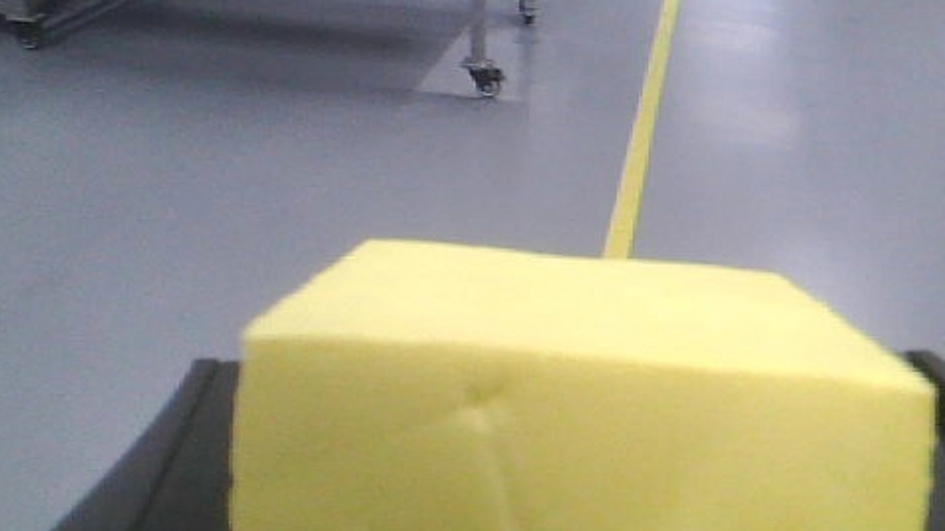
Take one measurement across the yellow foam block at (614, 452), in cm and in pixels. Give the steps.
True span ≈ 5.5 cm
Edges: (233, 452), (930, 452)
Apparent span = 930 - 233 = 697 px
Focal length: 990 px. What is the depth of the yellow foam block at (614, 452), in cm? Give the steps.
Distance = focal length * true span / apparent span = 990 * 5.5 / 697 = 7.8 cm
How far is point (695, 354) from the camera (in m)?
0.077
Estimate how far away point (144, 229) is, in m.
2.084
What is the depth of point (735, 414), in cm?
7.7
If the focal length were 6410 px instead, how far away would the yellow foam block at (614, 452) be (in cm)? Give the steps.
Distance = focal length * true span / apparent span = 6410 * 5.5 / 697 = 50.6 cm
